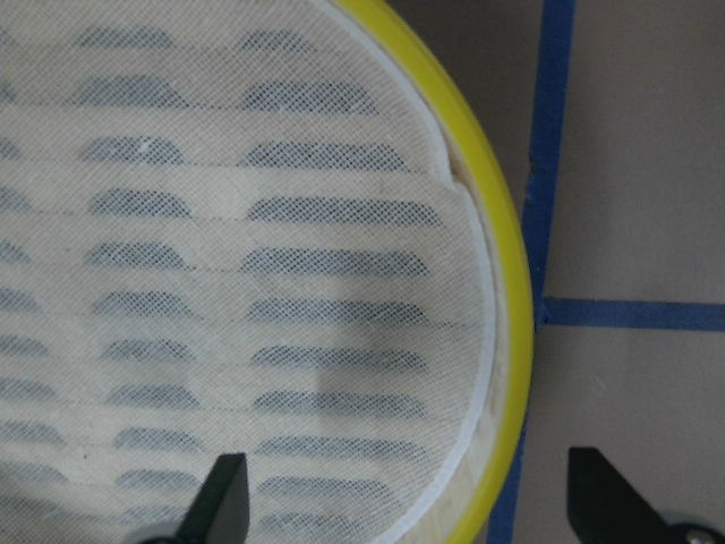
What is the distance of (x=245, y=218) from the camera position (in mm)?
155

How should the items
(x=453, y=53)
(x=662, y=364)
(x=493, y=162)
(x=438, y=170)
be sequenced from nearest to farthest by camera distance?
(x=493, y=162), (x=438, y=170), (x=453, y=53), (x=662, y=364)

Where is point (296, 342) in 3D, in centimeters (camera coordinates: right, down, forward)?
(-2.1, 2.2, 16.4)

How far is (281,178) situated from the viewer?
150 millimetres

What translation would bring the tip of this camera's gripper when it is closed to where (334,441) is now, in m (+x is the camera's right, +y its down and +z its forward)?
(-0.021, -0.003, 0.010)

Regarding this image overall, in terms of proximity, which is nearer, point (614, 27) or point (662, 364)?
point (614, 27)

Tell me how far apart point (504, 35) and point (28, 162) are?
0.147 metres

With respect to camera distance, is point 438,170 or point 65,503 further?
point 65,503

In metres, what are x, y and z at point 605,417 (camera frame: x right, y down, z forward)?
(0.088, 0.053, 0.192)

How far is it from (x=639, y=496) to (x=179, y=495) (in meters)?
0.141

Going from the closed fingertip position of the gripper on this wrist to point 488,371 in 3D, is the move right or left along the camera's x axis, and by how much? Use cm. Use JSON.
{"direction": "right", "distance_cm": 2.5}

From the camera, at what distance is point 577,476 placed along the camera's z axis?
0.456 ft

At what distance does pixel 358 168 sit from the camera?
5.80 inches

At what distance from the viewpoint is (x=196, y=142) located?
14.9 centimetres

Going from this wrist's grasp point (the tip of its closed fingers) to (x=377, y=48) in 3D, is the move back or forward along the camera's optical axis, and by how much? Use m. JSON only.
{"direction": "back", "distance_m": 0.027}

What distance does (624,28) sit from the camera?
0.159m

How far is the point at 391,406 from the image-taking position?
0.166 metres

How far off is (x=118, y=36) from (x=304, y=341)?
0.100m

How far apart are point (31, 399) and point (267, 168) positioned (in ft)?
0.365

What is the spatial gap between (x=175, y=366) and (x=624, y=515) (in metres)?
0.131

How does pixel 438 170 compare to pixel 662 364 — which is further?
pixel 662 364

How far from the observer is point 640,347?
185mm

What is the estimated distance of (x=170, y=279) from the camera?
0.529 feet

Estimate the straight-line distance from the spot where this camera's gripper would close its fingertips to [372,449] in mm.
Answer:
14

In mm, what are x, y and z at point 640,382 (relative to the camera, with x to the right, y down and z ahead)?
(98, 39, 188)

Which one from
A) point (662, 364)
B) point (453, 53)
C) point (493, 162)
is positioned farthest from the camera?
point (662, 364)

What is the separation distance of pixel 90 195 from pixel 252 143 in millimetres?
52
